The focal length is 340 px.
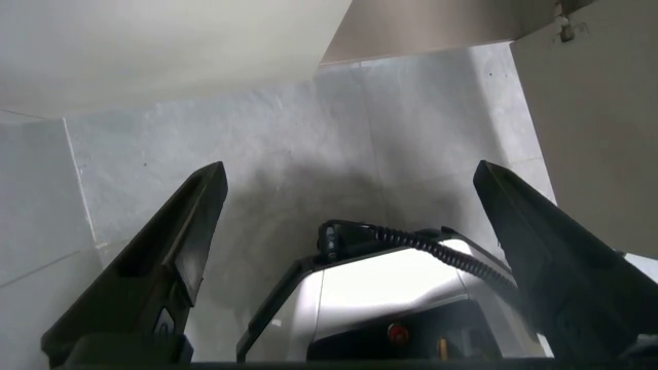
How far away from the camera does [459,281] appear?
498 millimetres

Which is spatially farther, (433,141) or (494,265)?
(433,141)

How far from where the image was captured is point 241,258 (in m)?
0.669

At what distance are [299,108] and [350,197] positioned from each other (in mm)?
204

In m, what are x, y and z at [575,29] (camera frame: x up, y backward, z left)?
(0.240, -0.499, -0.372)

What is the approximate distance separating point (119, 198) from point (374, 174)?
483 mm

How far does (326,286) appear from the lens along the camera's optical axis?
0.458 m

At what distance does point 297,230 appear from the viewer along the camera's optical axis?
680 mm

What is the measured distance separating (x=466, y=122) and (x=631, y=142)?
0.906ft

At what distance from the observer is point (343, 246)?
0.487 meters

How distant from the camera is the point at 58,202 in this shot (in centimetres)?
52.9

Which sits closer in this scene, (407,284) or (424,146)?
(407,284)

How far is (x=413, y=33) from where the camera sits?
0.523 m

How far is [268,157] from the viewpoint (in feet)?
2.112

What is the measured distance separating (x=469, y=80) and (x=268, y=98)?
0.401 metres

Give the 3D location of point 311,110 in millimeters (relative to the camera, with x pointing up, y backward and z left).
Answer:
(150, -642, 32)

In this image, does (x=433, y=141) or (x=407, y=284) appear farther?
(x=433, y=141)

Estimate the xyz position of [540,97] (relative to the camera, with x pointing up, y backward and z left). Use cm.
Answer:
(16.5, -59.7, -38.1)

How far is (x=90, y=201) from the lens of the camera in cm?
59.7

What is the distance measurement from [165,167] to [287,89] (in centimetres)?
26.6

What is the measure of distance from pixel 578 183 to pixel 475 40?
30.7 centimetres
